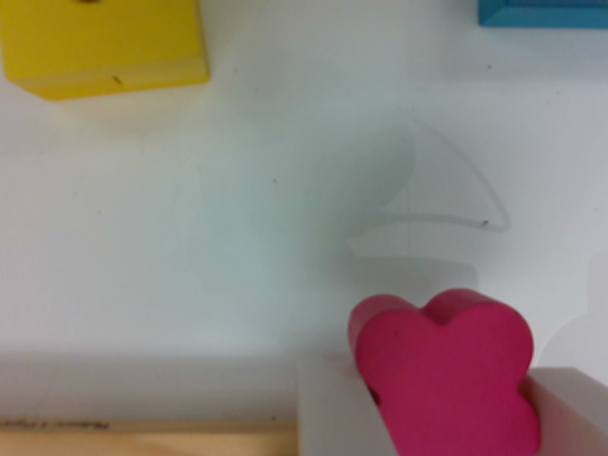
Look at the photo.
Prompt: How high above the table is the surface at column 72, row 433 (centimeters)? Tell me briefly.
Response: Its height is 1.8 centimetres.

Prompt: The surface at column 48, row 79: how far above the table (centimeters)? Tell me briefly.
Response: Its height is 2.6 centimetres.

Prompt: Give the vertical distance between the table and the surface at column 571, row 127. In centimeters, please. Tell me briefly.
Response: It's 0.0 centimetres up.

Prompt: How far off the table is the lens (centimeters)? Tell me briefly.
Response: It's 18.7 centimetres up.

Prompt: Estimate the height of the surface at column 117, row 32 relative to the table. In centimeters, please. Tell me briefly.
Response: Its height is 2.9 centimetres.

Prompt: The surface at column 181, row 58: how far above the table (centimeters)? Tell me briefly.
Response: Its height is 2.8 centimetres.

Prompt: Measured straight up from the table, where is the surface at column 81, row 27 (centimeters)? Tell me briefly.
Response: Its height is 2.9 centimetres.

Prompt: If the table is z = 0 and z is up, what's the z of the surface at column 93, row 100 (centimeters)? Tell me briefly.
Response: It's 0.0 centimetres up.

